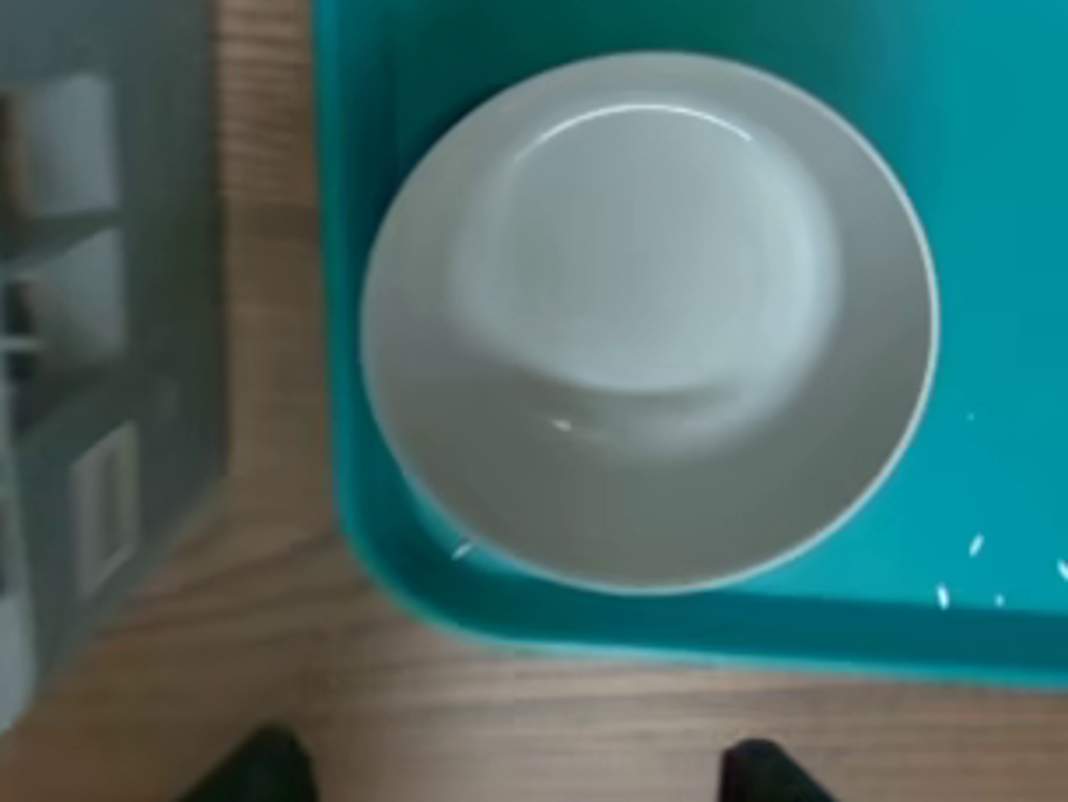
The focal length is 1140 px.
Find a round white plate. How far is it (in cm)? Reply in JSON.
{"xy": [649, 330], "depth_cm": 28.1}
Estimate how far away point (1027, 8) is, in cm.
25.1
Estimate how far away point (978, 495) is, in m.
0.298
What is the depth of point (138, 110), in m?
0.238
